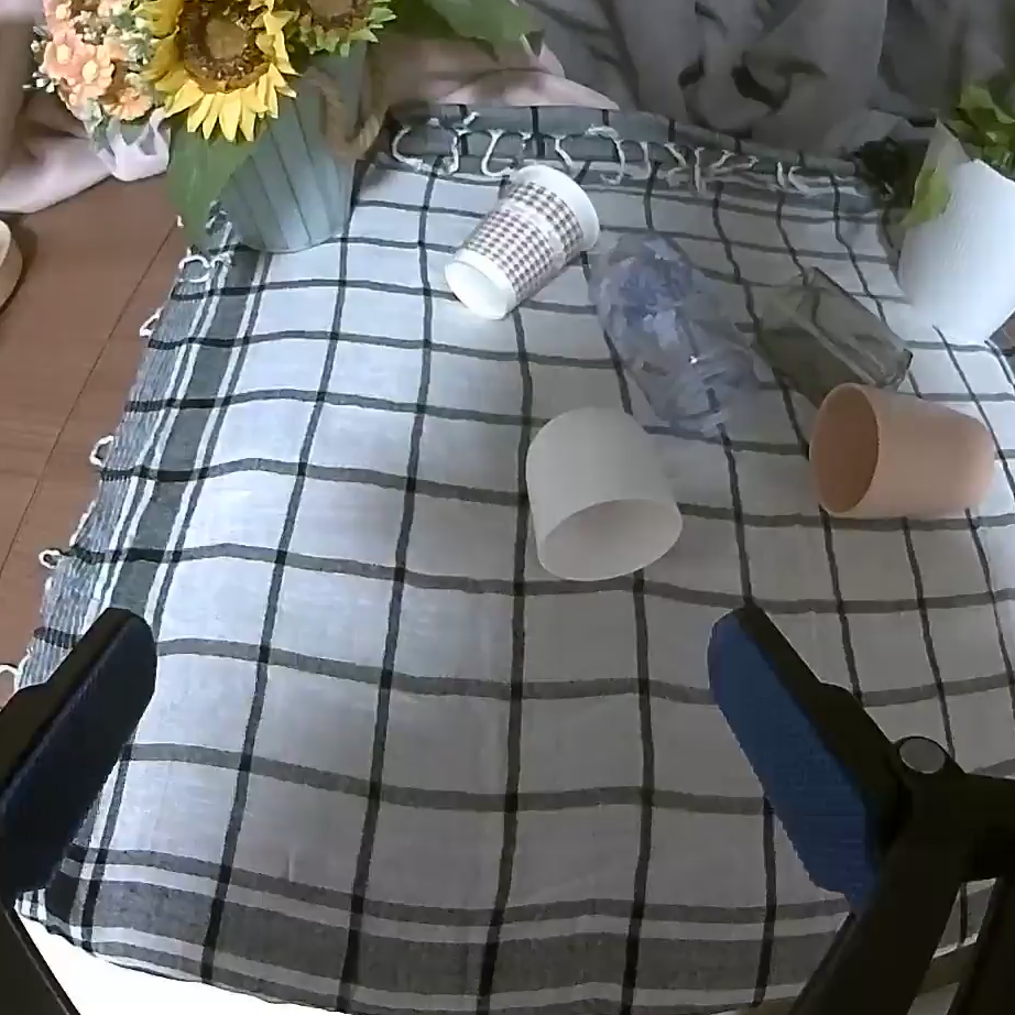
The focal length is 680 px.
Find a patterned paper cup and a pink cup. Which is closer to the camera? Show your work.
Patterned paper cup: at (525, 239), depth ~ 41.6 cm
Pink cup: at (904, 468), depth ~ 29.2 cm
Compare the depths: 29.2 < 41.6
Closer: pink cup
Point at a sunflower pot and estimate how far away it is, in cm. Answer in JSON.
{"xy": [284, 176], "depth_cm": 44.1}
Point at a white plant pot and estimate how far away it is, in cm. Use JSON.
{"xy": [979, 248], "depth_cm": 37.0}
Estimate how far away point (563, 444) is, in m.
0.31
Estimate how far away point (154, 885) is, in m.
0.23
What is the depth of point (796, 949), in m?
0.20
